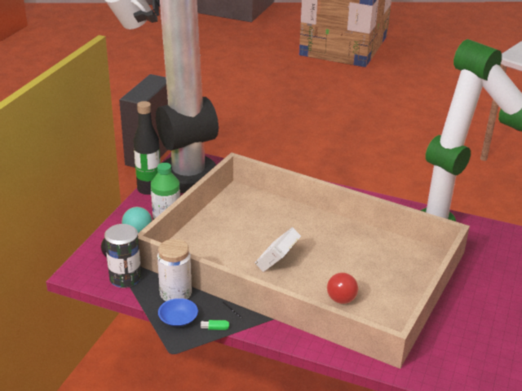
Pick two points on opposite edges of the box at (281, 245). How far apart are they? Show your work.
Real size ≈ 10.9 cm
Opposite edges: (259, 268), (295, 231)
Apparent size = sqrt((295 - 259)^2 + (268 - 231)^2) = 52 px
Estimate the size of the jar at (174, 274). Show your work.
Real size ≈ 11.7 cm
Opposite edges: (172, 239), (176, 297)
Apparent size = sqrt((176 - 172)^2 + (297 - 239)^2) = 58 px
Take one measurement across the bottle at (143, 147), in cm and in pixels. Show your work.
Real size ≈ 5.7 cm
Opposite edges: (134, 148), (158, 147)
Apparent size = sqrt((158 - 134)^2 + (148 - 147)^2) = 24 px
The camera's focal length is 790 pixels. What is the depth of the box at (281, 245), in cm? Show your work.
Distance = focal length * real size / apparent size = 790 * 10.9 / 52 = 165.6 cm
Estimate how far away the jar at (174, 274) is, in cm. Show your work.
Distance = focal length * real size / apparent size = 790 * 11.7 / 58 = 159.4 cm
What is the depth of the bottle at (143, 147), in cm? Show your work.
Distance = focal length * real size / apparent size = 790 * 5.7 / 24 = 187.6 cm
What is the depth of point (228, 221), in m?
1.837
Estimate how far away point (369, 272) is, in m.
1.695
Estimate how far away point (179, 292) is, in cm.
158.4
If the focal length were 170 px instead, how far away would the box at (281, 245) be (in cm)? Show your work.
Distance = focal length * real size / apparent size = 170 * 10.9 / 52 = 35.6 cm
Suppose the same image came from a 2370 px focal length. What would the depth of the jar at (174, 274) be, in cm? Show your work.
Distance = focal length * real size / apparent size = 2370 * 11.7 / 58 = 478.1 cm
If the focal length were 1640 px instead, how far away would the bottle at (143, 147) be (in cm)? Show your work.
Distance = focal length * real size / apparent size = 1640 * 5.7 / 24 = 389.5 cm
